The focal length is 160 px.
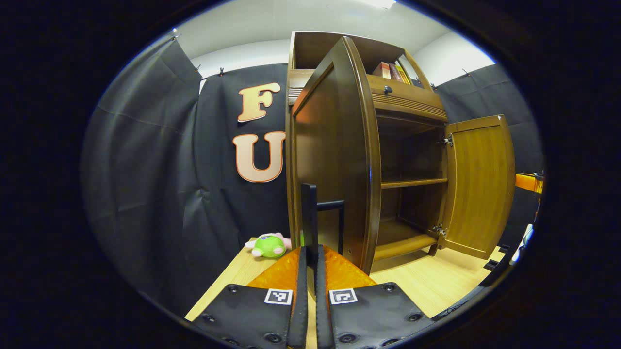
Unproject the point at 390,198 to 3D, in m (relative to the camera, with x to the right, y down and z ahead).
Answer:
(0.436, 0.134, 0.729)

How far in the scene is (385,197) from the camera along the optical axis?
72.8cm

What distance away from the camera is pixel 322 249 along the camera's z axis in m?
0.115

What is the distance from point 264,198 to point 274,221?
179mm

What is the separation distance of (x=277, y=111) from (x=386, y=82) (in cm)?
66.9

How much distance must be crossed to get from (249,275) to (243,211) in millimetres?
524

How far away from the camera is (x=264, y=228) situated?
91.1 centimetres

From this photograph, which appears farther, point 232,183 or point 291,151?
point 232,183

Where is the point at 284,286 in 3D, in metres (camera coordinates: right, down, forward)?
(-0.014, 0.073, 0.069)

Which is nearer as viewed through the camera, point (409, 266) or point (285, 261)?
point (285, 261)

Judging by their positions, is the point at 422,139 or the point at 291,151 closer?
the point at 291,151

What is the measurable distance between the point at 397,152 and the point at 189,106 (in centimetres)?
125.3

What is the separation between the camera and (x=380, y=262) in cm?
48.3

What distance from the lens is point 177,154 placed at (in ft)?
1.969

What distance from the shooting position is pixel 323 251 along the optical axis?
0.113 metres

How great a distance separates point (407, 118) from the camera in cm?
39.0

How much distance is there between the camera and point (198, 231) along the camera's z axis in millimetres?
666

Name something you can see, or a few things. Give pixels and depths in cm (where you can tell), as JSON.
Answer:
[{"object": "wooden floor", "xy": [427, 281]}, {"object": "green plush toy", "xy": [269, 245], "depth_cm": 59.9}]
